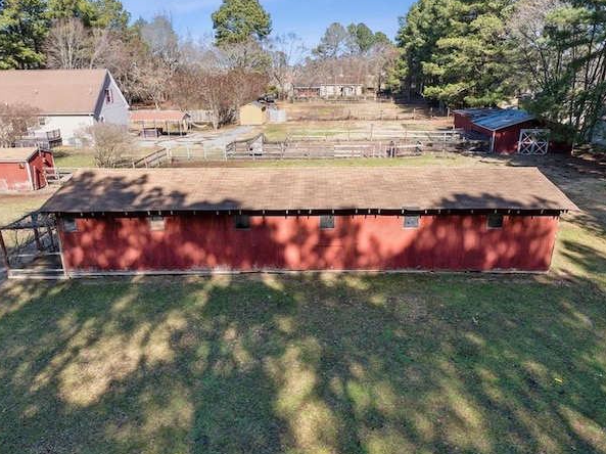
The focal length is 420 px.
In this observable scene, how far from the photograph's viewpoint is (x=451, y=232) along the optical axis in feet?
43.4

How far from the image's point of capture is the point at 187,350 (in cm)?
993

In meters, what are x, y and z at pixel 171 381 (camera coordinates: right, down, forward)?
(-2.83, 3.32, 8.91)

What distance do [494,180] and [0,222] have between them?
67.2 feet

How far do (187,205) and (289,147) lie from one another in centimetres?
2056

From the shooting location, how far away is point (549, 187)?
13753 mm

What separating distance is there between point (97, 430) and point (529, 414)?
812cm

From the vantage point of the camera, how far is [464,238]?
13.3 meters

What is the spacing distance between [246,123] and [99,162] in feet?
96.4

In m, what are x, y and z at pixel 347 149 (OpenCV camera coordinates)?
(3.43, -5.88, 31.88)

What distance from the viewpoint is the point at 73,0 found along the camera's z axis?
5477cm

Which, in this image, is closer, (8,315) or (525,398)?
(525,398)

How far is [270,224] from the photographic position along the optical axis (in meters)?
13.2

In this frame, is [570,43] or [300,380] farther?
[570,43]

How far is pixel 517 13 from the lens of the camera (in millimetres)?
37454

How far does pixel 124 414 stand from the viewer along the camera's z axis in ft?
26.4

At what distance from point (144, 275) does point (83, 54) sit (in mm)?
52007

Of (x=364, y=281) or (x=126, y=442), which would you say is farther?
(x=364, y=281)

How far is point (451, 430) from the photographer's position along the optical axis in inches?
298

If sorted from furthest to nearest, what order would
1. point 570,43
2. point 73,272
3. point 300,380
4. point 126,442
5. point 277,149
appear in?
point 277,149, point 570,43, point 73,272, point 300,380, point 126,442

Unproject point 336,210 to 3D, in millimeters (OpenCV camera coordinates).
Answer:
(1033, -517, 12798)

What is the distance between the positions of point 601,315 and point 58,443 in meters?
13.0

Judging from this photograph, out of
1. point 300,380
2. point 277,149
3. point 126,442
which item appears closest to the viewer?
point 126,442
